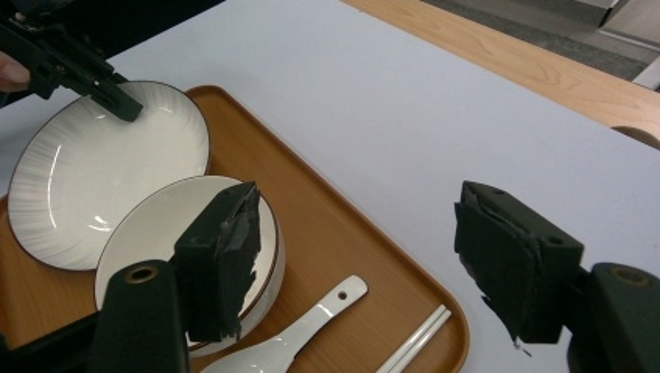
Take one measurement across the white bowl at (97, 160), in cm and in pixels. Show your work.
Actual span ≈ 18.3 cm
Edge pixels: (19, 240), (184, 96)
Span in the image = √((184 − 19)² + (240 − 96)²) = 219 px
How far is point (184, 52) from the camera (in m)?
0.460
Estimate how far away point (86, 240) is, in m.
0.291
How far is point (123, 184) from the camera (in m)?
0.318
